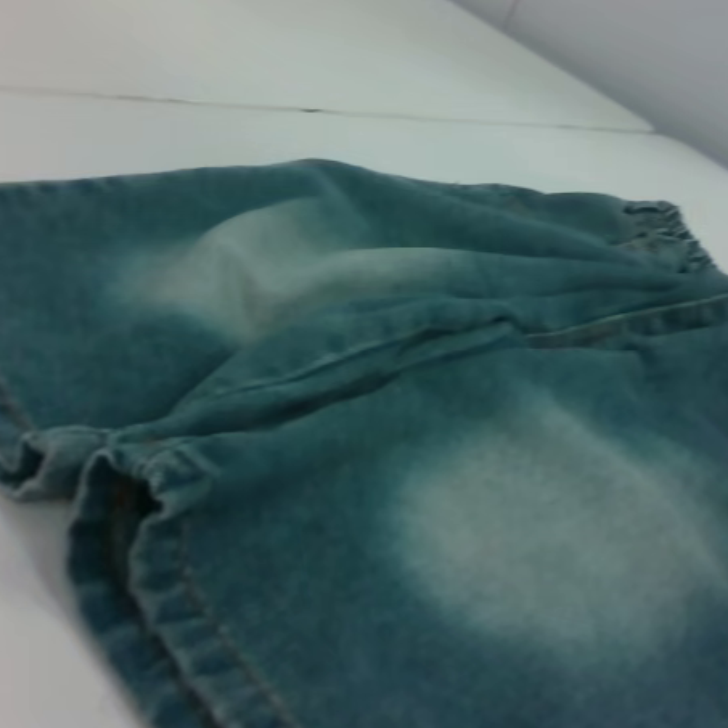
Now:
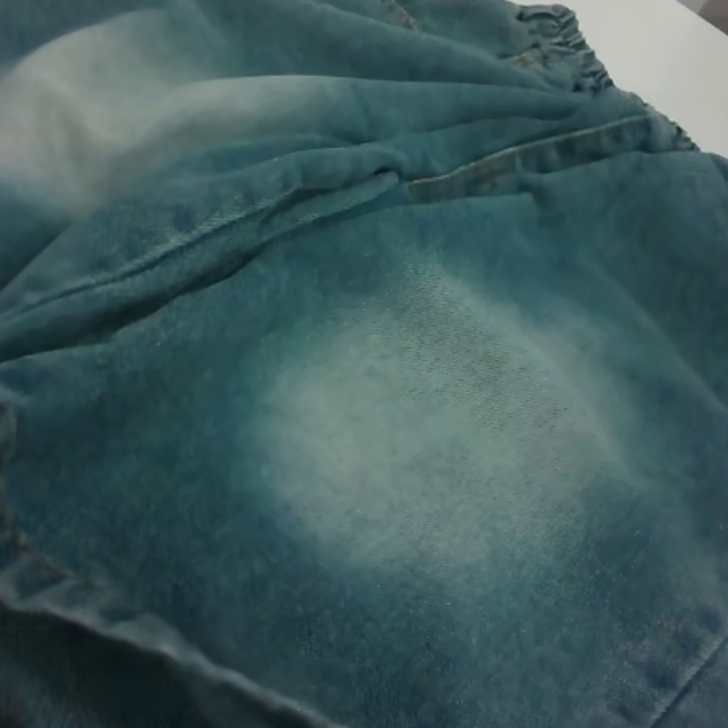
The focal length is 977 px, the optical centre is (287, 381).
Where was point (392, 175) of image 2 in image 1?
[508, 324]
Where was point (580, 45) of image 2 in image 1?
[685, 235]
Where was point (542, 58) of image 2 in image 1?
[649, 245]
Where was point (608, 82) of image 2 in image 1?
[712, 266]
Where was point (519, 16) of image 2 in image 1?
[626, 210]
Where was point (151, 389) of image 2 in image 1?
[306, 468]
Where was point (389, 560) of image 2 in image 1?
[503, 627]
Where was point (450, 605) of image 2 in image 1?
[557, 669]
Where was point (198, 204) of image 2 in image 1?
[347, 333]
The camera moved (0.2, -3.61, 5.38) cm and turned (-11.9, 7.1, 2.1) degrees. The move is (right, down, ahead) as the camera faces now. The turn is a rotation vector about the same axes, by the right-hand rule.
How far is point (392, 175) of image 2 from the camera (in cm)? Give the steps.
In image 1: (508, 324)
Lens distortion: small
With the camera's turn undone = (508, 324) rotated by (11.9, -7.1, -2.1) degrees = (383, 112)
Parallax in y = 112 − 175 = -63 px
Pixels from centre = 112 − 381 = -269 px
Depth = (focal length × move down − pixels from centre × move ahead) / parallax = (977 × (-3.61) − (-269) × 5.38) / (-63) = (-3526.97 − (-1447.22)) / (-63) = -2079.75 / (-63) = 33.0 cm
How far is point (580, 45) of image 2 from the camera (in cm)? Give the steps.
In image 1: (685, 235)
Lens distortion: small
With the camera's turn undone = (685, 235) rotated by (11.9, -7.1, -2.1) degrees = (558, 16)
Parallax in y = 16 − 45 = -29 px
Pixels from centre = 16 − 381 = -365 px
Depth = (focal length × move down − pixels from centre × move ahead) / parallax = (977 × (-3.61) − (-365) × 5.38) / (-29) = (-3526.97 − (-1963.7)) / (-29) = -1563.27 / (-29) = 53.9 cm
